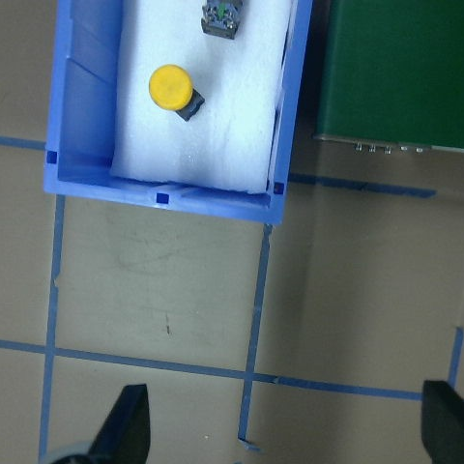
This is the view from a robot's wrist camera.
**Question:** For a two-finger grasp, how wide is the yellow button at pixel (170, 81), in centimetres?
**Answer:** 3.8 centimetres.

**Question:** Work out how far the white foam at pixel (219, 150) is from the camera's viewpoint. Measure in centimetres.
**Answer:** 47.5 centimetres.

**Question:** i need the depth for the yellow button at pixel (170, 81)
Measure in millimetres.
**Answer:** 392 millimetres.

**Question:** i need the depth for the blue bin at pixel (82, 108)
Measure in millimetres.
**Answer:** 406 millimetres.

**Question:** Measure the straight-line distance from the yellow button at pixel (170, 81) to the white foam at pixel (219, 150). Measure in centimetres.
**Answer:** 10.1 centimetres.

